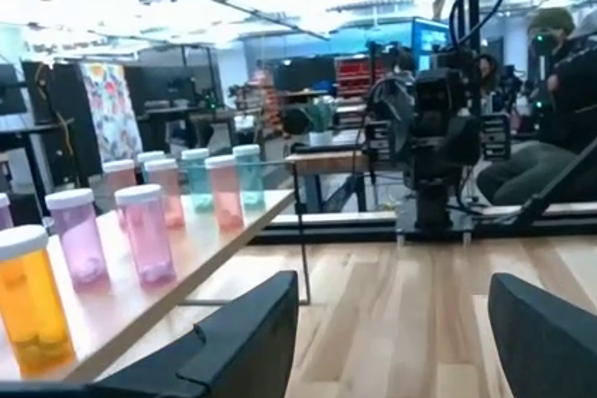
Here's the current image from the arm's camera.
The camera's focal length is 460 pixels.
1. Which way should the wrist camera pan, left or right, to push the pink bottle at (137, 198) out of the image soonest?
Right.
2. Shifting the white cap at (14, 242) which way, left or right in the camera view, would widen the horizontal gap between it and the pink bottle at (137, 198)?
Left.
